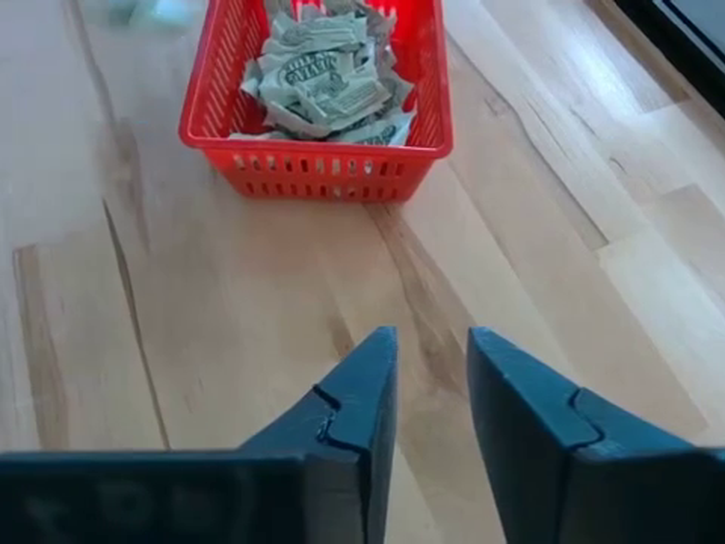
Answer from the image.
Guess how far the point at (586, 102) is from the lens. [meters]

Approximately 0.295 m

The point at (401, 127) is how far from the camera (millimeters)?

Approximately 220 mm

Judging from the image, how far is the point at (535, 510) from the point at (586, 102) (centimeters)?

Approximately 28.8 cm

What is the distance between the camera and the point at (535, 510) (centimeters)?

Approximately 7.0 cm

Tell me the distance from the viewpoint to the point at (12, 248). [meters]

Approximately 0.241 m

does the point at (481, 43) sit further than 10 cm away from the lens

Yes

